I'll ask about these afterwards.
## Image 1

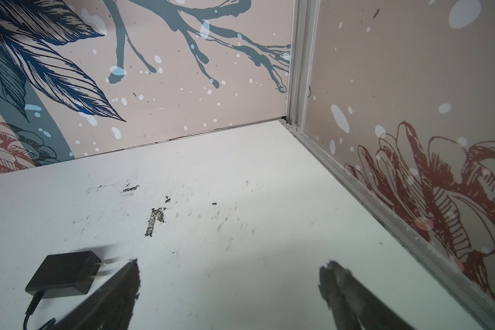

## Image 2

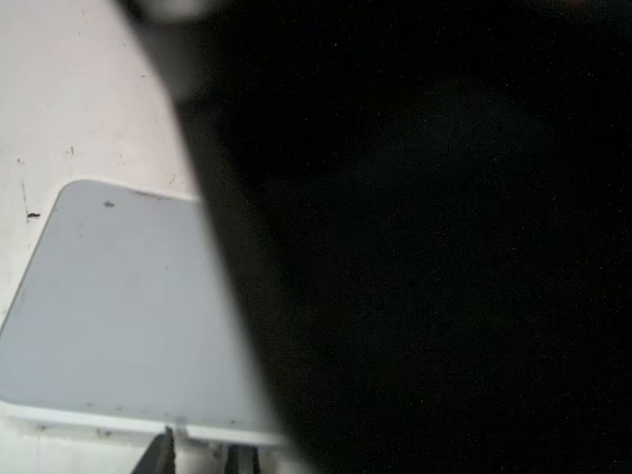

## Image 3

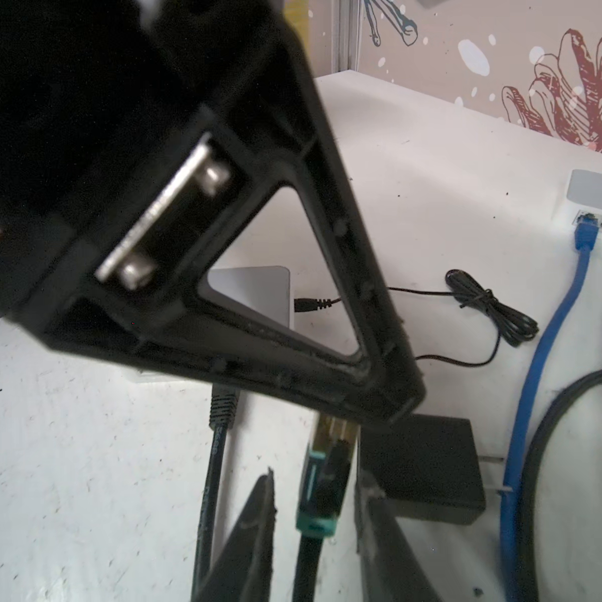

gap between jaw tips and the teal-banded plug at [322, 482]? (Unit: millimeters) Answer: approx. 8 millimeters
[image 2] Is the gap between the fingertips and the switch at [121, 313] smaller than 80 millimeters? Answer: yes
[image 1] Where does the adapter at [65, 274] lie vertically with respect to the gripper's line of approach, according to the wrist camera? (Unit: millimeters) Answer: down by 96 millimeters
